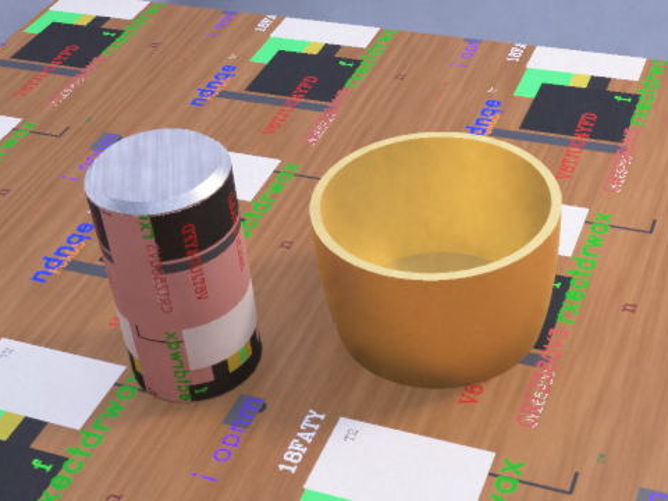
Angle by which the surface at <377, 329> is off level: 85°
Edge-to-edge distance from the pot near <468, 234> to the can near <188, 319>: 0.033 meters
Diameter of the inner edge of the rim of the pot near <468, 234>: 0.111 meters
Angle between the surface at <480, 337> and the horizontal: 85°
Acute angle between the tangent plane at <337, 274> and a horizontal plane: 89°
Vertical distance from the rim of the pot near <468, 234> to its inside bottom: 0.071 meters
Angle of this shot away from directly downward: 52°
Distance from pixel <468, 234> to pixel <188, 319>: 0.176 meters
